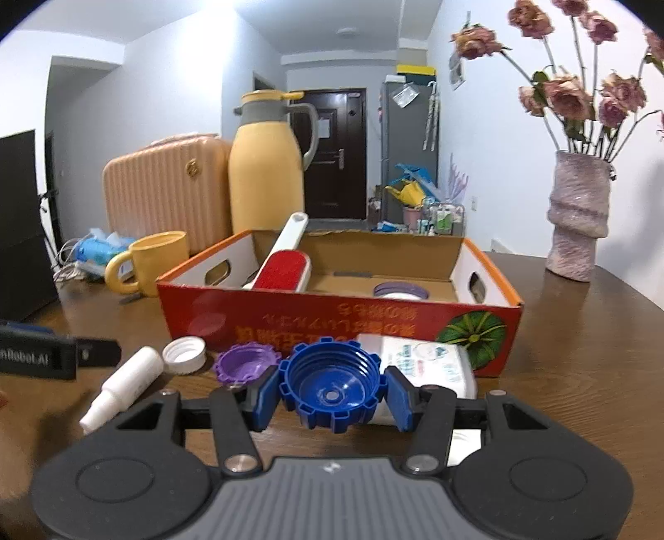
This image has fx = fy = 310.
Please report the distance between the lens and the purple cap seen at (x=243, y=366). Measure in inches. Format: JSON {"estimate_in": 10}
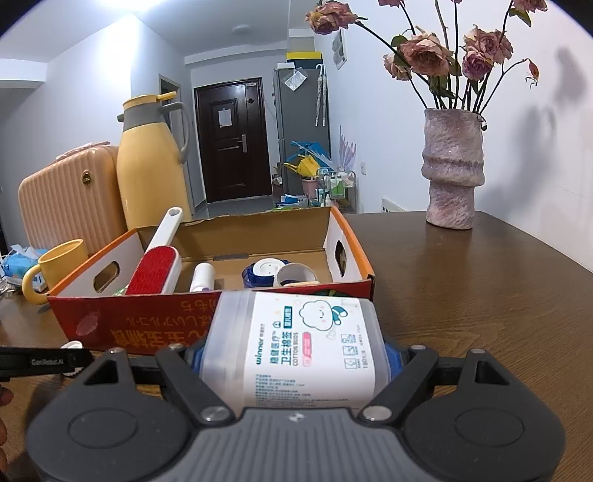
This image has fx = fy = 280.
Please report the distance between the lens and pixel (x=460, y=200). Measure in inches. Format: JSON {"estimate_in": 18}
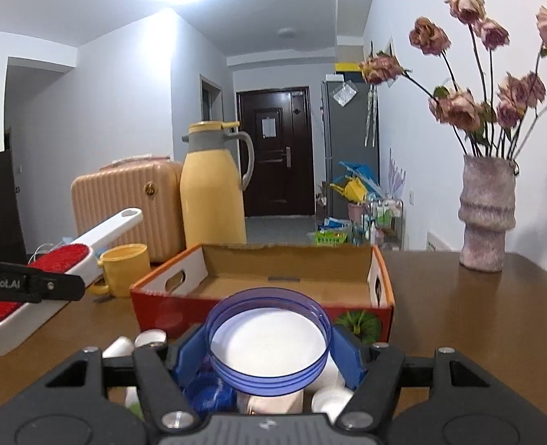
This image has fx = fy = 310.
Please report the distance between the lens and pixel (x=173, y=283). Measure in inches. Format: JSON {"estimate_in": 19}
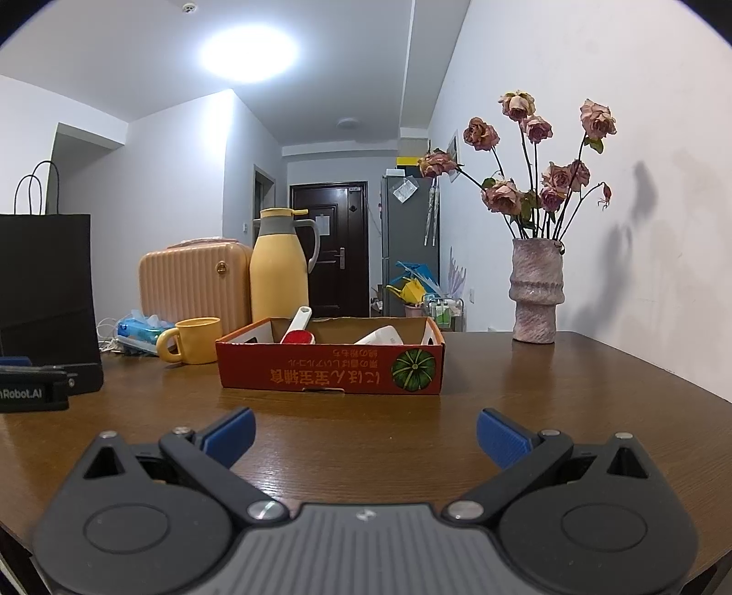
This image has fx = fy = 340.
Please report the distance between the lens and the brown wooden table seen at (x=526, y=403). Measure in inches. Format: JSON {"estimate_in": 16}
